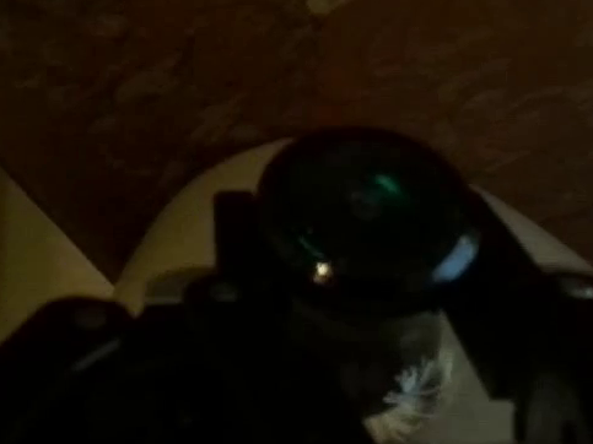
Seen from the camera, the small brush at pixel x=368, y=221 lies at a depth of 14.6 centimetres.
Seen from the camera, the spot at pixel x=111, y=17 lies at a depth of 30.1 centimetres.
Seen from the camera, the spot at pixel x=530, y=39 lies at a depth of 35.3 centimetres.
Seen from the camera, the spot at pixel x=553, y=410 lies at a depth of 11.9 centimetres.
Seen from the camera, the spot at pixel x=244, y=19 lies at a depth of 31.5 centimetres.
Seen from the camera, the spot at pixel x=481, y=140 lies at a depth of 38.5 centimetres.
The distance of the spot at pixel x=38, y=4 from the small brush at pixel x=368, y=221 is about 18.8 centimetres.
